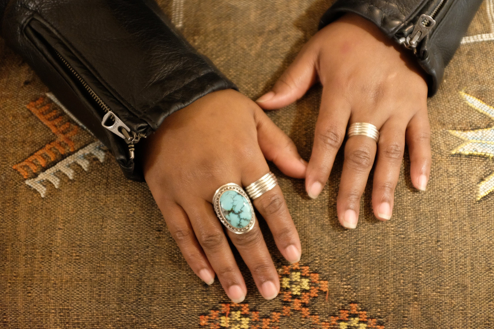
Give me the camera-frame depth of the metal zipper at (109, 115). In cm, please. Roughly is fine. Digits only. 28
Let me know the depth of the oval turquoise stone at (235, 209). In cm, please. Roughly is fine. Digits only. 28
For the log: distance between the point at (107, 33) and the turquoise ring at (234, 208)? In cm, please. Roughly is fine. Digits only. 17
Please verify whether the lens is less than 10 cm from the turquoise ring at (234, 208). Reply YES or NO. NO
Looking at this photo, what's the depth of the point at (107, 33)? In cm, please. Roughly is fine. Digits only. 31
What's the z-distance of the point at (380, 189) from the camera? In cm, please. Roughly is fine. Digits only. 30
